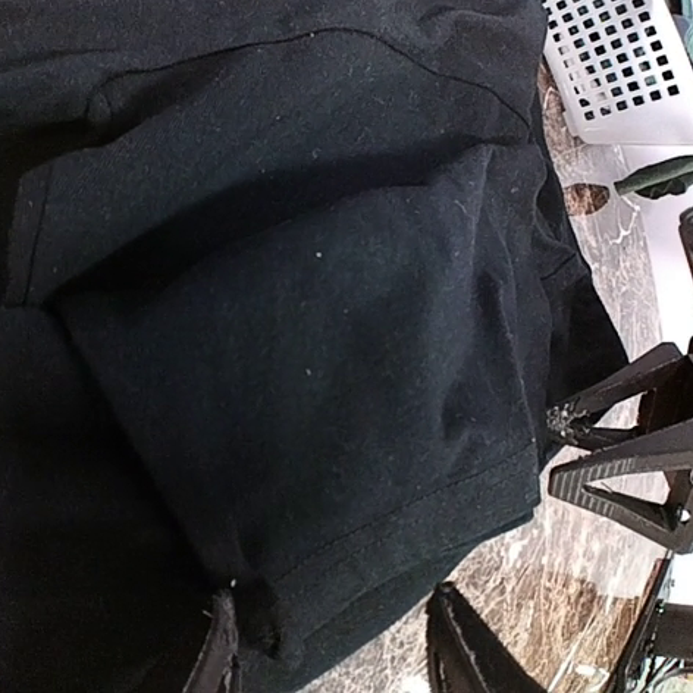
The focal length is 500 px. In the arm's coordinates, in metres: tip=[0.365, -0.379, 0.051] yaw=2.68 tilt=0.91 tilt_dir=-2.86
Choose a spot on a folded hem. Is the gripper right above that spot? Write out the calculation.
Folded hem: pixel (379, 563)
Spot straight below the gripper: (274, 586)
Gap right in the image ≈ 0.034 m
Gap up in the image ≈ -0.001 m
Image right, in the arm's axes = (cos(yaw), sin(yaw)) = (cos(2.68), sin(2.68)) = (-0.895, 0.445)
Image up, in the arm's axes = (-sin(yaw), cos(yaw)) = (-0.445, -0.895)
Move = gap right × image right + gap up × image up = 0.034 × (-0.895, 0.445) + (-0.001) × (-0.445, -0.895) = (-0.030, 0.016) m
Goal = tip + move = (0.365, -0.379) + (-0.030, 0.016) = (0.335, -0.363) m
Distance to move = √((-0.030)² + 0.016²) = 0.034 m
Lined up (within 0.02 m)? 0.034 ≥ 0.02, so no
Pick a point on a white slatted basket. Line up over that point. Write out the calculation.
White slatted basket: pixel (614, 63)
Spot straight below the gripper: (274, 586)
Gap right in the image ≈ 0.238 m
Gap up in the image ≈ 0.262 m
Image right, in the arm's axes = (cos(yaw), sin(yaw)) = (cos(2.68), sin(2.68)) = (-0.895, 0.445)
Image up, in the arm's axes = (-sin(yaw), cos(yaw)) = (-0.445, -0.895)
Move = gap right × image right + gap up × image up = 0.238 × (-0.895, 0.445) + 0.262 × (-0.445, -0.895) = (-0.330, -0.129) m
Goal = tip + move = (0.365, -0.379) + (-0.330, -0.129) = (0.035, -0.508) m
Distance to move = √((-0.330)² + (-0.129)²) = 0.354 m
Lined up before the move (within 0.02 m)? 0.354 ≥ 0.02, so no
